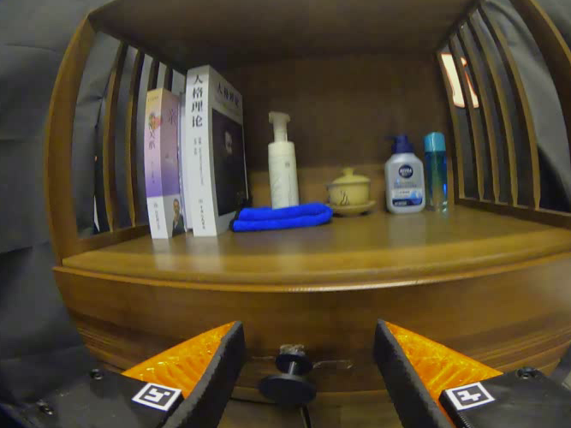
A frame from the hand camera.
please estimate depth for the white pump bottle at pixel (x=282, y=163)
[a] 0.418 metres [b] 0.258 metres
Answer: a
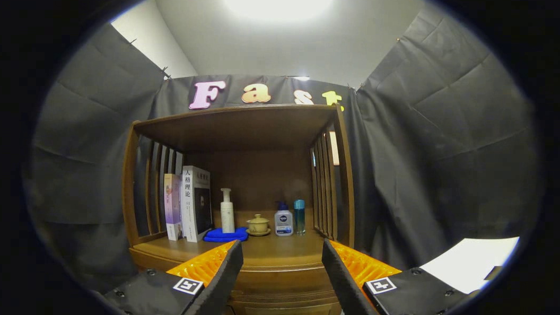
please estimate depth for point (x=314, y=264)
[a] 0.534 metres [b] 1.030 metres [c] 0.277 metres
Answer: c
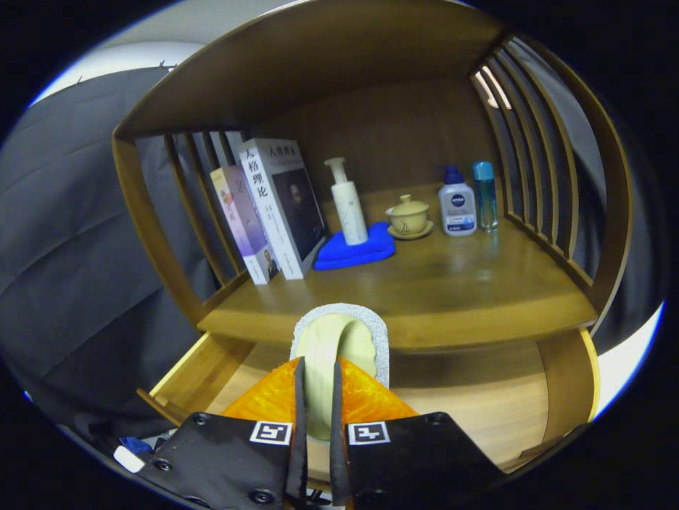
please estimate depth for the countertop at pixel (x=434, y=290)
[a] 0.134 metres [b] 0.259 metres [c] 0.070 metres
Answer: b
